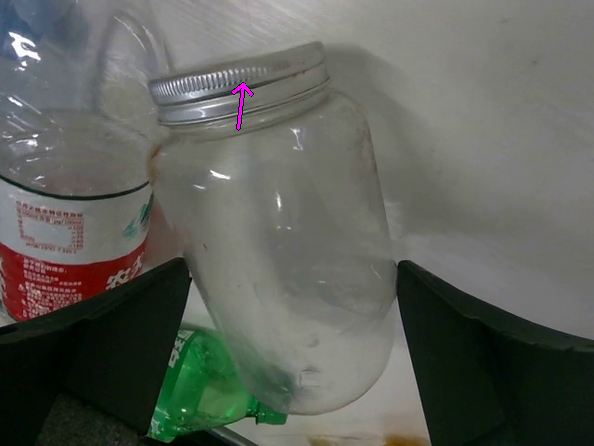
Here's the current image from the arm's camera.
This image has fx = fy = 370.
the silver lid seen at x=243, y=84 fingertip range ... 7.5 centimeters
